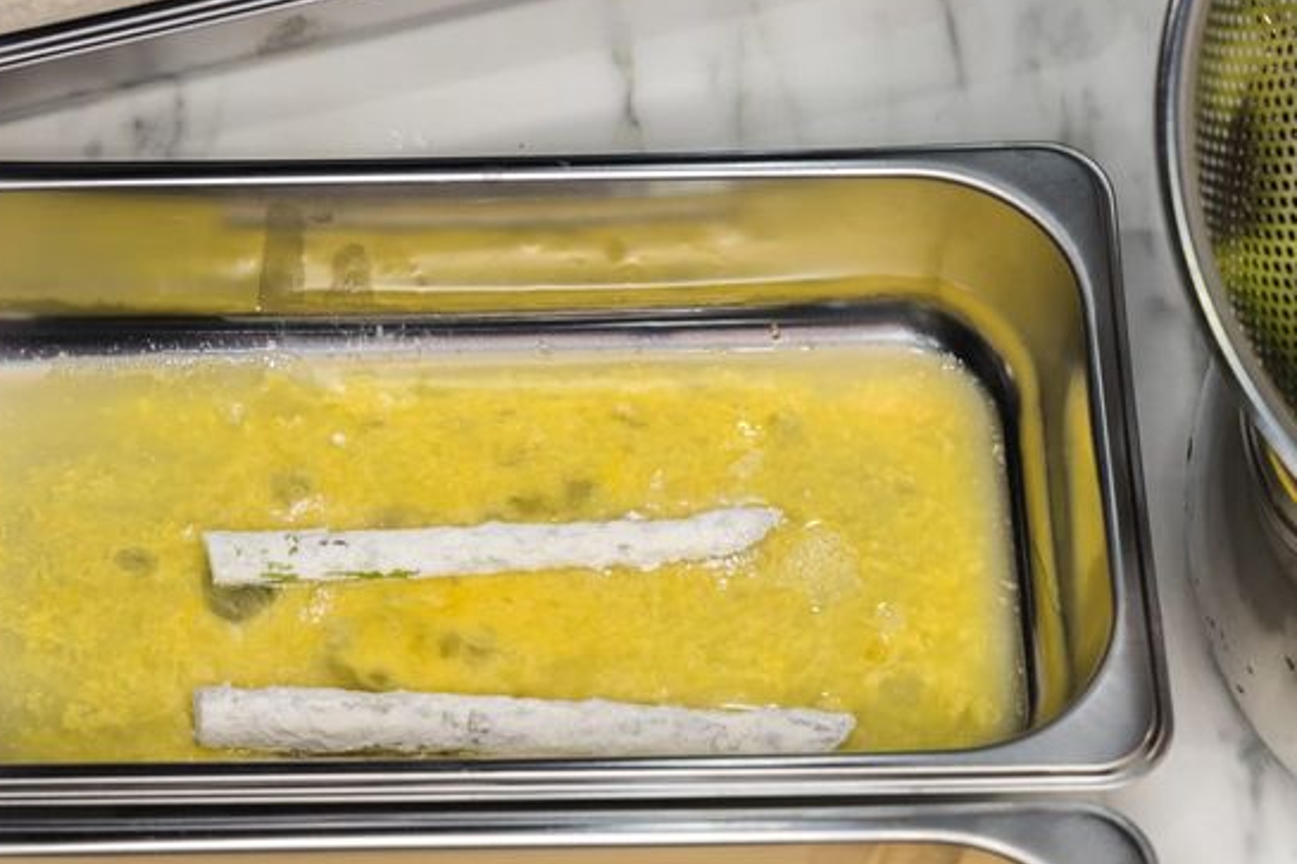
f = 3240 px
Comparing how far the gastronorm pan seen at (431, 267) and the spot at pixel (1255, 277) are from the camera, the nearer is the spot at pixel (1255, 277).
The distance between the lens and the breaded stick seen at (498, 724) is 0.765 m.
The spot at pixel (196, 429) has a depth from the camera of 0.809 m.
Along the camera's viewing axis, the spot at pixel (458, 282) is 0.816 m out.
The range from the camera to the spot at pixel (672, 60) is 0.836 m.
